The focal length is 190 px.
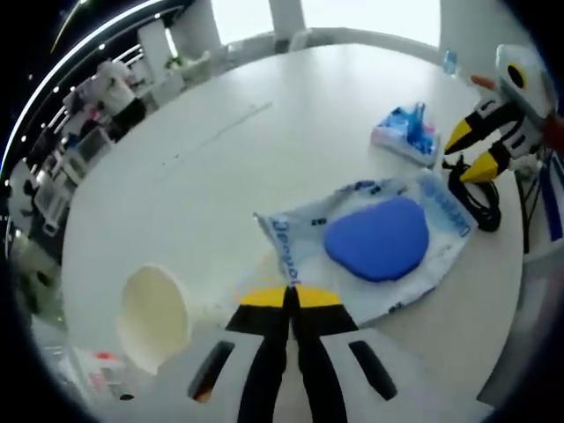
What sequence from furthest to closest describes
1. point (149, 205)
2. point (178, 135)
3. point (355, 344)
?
point (178, 135) → point (149, 205) → point (355, 344)

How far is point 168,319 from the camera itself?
7.8 centimetres

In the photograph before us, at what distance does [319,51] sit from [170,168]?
3.639ft

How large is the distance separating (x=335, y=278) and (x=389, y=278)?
1.80 inches

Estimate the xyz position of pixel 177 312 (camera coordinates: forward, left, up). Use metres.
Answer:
(0.081, 0.064, -0.060)

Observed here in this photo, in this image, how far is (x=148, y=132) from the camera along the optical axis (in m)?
0.453

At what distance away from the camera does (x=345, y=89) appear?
386 millimetres

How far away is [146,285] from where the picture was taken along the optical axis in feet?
0.284

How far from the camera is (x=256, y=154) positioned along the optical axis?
264 mm

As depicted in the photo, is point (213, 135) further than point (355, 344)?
Yes

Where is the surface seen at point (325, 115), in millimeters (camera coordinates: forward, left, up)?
(310, -66, 168)

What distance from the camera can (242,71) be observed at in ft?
2.208

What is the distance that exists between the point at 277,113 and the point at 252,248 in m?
0.277

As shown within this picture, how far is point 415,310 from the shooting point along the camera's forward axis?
0.118 m

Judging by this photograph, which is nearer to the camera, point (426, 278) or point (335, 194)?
point (426, 278)

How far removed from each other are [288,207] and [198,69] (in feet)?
10.367

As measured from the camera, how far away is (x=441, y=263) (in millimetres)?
122

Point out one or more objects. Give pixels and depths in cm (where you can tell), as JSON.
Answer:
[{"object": "coiled black cable", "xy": [476, 197]}, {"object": "clear plastic bag", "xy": [444, 217]}, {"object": "round white table", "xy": [264, 151], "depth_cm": 26.6}, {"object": "blue packet", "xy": [406, 133], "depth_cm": 19.9}, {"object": "paper cup", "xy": [153, 317], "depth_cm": 7.8}]
